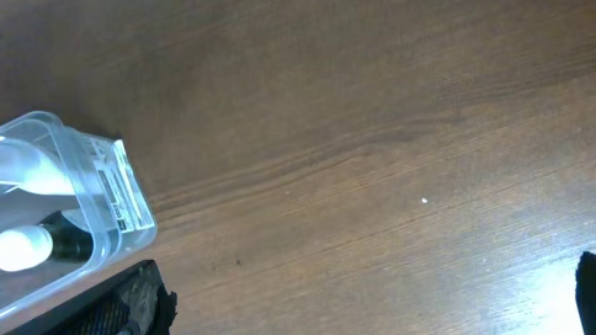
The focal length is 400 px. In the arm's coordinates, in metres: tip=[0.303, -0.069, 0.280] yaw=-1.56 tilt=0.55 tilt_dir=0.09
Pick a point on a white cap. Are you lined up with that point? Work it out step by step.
White cap: at (21, 246)
Going straight down, the gripper lands at: (368, 210)
Gap right in the picture ~ -0.245 m
Gap up in the picture ~ -0.023 m
Picture right, in the arm's axes = (cos(yaw), sin(yaw)) = (cos(-1.56), sin(-1.56)) = (0.011, -1.000)
Picture up, in the arm's axes = (-sin(yaw), cos(yaw)) = (1.000, 0.011)
Move = gap right * picture right + gap up * picture up = -0.245 * (0.011, -1.000) + (-0.023) * (1.000, 0.011) = (-0.026, 0.245) m
Goal = tip + move = (0.303, -0.069) + (-0.026, 0.245) = (0.277, 0.176) m
Length of the move = sqrt((-0.026)**2 + 0.245**2) = 0.246 m
Lined up (within 0.02 m)? 0.246 >= 0.02, so no
